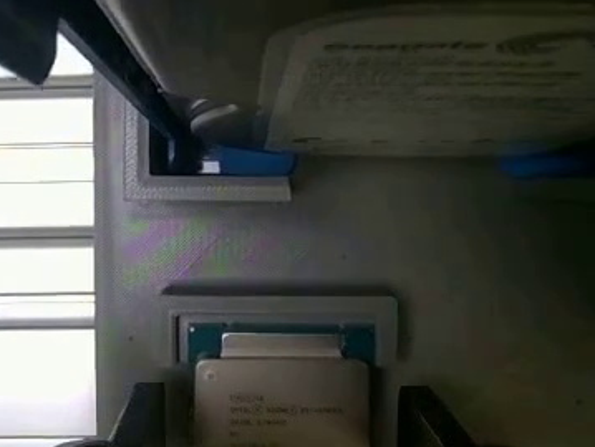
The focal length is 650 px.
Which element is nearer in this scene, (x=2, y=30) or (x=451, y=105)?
(x=2, y=30)

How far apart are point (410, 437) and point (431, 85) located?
0.09 meters

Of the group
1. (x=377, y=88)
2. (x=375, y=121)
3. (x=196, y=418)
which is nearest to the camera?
(x=377, y=88)

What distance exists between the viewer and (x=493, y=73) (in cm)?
6.5

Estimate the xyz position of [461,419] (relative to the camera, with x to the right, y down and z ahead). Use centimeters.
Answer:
(4.2, 5.0, 17.3)

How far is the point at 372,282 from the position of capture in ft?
0.55

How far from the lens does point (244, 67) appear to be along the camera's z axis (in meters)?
0.06

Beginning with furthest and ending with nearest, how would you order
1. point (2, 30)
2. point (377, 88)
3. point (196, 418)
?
point (196, 418)
point (377, 88)
point (2, 30)

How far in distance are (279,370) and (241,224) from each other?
3.7 centimetres

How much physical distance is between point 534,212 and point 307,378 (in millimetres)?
71

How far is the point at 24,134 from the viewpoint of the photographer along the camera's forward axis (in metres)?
0.17

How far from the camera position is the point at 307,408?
15.6 centimetres

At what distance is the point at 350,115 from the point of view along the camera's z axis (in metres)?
0.09

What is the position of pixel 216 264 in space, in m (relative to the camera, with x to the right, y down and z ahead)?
(-0.021, 0.010, 0.165)

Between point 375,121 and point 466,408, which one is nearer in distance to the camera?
point 375,121

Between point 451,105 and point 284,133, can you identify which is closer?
point 451,105

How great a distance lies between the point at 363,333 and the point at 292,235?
0.03m

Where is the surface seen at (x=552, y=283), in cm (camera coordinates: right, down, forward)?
(6.4, 1.5, 17.2)

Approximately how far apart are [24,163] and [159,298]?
0.05 metres

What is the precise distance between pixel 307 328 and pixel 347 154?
44 mm

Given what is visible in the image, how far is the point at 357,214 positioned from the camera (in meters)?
0.17

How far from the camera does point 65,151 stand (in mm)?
167

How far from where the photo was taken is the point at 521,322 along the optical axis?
17.2 cm
